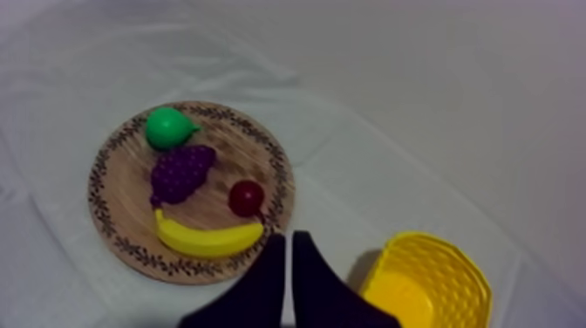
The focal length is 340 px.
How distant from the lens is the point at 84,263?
1.191 ft

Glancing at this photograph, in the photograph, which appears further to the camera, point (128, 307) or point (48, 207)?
point (48, 207)

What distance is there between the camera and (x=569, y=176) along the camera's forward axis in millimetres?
463

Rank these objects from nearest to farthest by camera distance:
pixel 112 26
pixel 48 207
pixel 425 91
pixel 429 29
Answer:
pixel 48 207 → pixel 429 29 → pixel 425 91 → pixel 112 26

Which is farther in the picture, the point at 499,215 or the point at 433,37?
the point at 499,215

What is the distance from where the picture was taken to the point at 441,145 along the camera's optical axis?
0.59 metres

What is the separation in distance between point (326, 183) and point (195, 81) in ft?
0.99

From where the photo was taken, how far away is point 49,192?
398 millimetres

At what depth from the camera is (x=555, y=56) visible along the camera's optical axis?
40.2 cm

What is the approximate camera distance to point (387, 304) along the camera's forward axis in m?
0.44

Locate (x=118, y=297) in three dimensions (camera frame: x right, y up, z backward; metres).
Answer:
(-0.229, -0.165, -0.354)

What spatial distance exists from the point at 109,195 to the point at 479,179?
24.41 inches

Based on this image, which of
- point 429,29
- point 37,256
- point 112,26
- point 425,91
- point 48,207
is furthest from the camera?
point 112,26

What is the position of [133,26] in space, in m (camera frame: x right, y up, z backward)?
(-0.376, 0.309, -0.644)

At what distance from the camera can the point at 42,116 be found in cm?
46.3

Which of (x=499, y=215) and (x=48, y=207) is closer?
(x=48, y=207)

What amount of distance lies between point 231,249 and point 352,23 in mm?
446

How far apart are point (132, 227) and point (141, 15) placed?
52.9 centimetres

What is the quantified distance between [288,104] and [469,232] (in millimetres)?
409

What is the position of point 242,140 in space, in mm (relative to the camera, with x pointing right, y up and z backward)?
(-95, 38, -534)

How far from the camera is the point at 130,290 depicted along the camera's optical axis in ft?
1.20

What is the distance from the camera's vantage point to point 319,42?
631 mm

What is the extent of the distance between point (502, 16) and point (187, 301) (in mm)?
610
